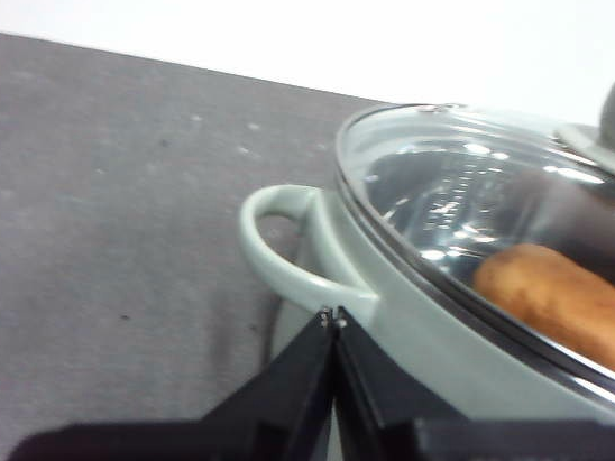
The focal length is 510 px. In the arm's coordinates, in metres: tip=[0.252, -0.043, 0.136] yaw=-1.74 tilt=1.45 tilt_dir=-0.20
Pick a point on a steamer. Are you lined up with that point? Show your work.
Steamer: pixel (414, 331)
Going straight down, the gripper lands: below the image
Error right in the image ≈ 0.029 m
Error up in the image ≈ 0.020 m
Image right, in the arm's axes = (cos(yaw), sin(yaw)) = (cos(-1.74), sin(-1.74)) = (-0.168, -0.986)
Image up, in the arm's axes = (-sin(yaw), cos(yaw)) = (0.986, -0.168)
Move = error right × image right + error up × image up = 0.029 × (-0.168, -0.986) + 0.020 × (0.986, -0.168) = (0.015, -0.032) m
Target = tip + move = (0.252, -0.043) + (0.015, -0.032) = (0.267, -0.075) m
Length of the move = √(0.015² + (-0.032)²) = 0.035 m
Lined up (within 0.02 m)? 0.035 ≥ 0.02, so no
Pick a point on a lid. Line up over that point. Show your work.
Lid: pixel (470, 199)
Going straight down, the gripper lands: below the image
Error right in the image ≈ 0.092 m
Error up in the image ≈ 0.176 m
Image right, in the arm's axes = (cos(yaw), sin(yaw)) = (cos(-1.74), sin(-1.74)) = (-0.168, -0.986)
Image up, in the arm's axes = (-sin(yaw), cos(yaw)) = (0.986, -0.168)
Move = error right × image right + error up × image up = 0.092 × (-0.168, -0.986) + 0.176 × (0.986, -0.168) = (0.158, -0.120) m
Target = tip + move = (0.252, -0.043) + (0.158, -0.120) = (0.410, -0.163) m
Length of the move = √(0.158² + (-0.120)²) = 0.198 m
Already lined up (within 0.02 m)? 0.198 ≥ 0.02, so no
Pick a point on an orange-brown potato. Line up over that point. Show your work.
Orange-brown potato: pixel (571, 311)
Going straight down, the gripper lands: below the image
Error right in the image ≈ 0.123 m
Error up in the image ≈ 0.087 m
Image right, in the arm's axes = (cos(yaw), sin(yaw)) = (cos(-1.74), sin(-1.74)) = (-0.168, -0.986)
Image up, in the arm's axes = (-sin(yaw), cos(yaw)) = (0.986, -0.168)
Move = error right × image right + error up × image up = 0.123 × (-0.168, -0.986) + 0.087 × (0.986, -0.168) = (0.065, -0.136) m
Target = tip + move = (0.252, -0.043) + (0.065, -0.136) = (0.317, -0.179) m
Length of the move = √(0.065² + (-0.136)²) = 0.151 m
Already lined up (within 0.02 m)? 0.151 ≥ 0.02, so no
